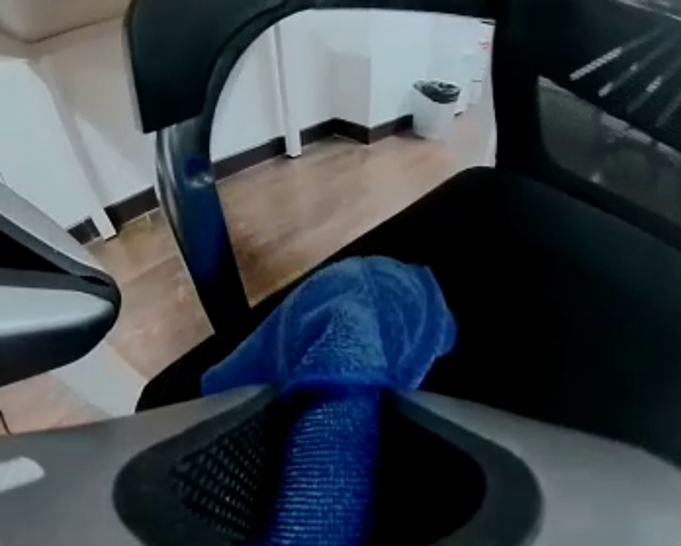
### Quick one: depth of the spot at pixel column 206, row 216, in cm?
15.0 centimeters

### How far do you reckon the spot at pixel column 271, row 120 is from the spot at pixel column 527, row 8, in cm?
127.5 centimeters

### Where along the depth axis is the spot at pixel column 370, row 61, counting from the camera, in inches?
45.9 inches

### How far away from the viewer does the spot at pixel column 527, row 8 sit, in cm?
19.1 centimeters

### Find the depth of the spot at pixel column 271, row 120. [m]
1.261 meters

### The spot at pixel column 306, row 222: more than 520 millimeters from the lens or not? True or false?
true

